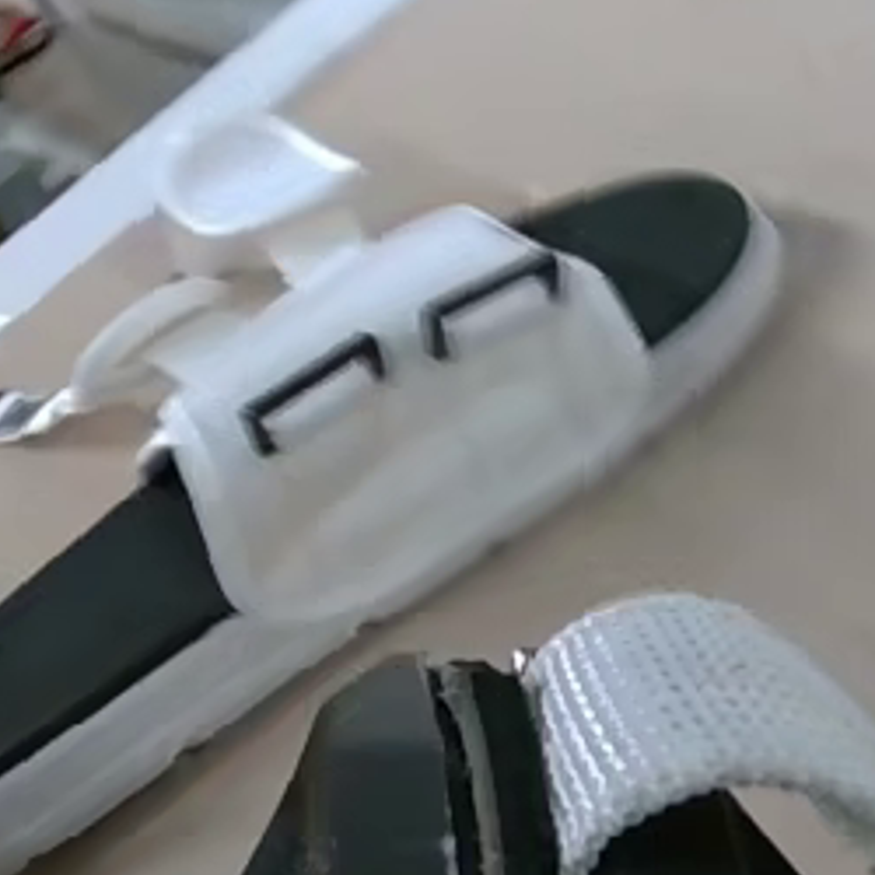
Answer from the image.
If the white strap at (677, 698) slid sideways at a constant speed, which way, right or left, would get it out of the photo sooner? right
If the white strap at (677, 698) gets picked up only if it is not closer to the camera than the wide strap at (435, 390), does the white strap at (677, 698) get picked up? no
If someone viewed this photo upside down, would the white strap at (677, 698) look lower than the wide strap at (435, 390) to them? no
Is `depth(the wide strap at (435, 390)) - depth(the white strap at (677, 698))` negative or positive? positive
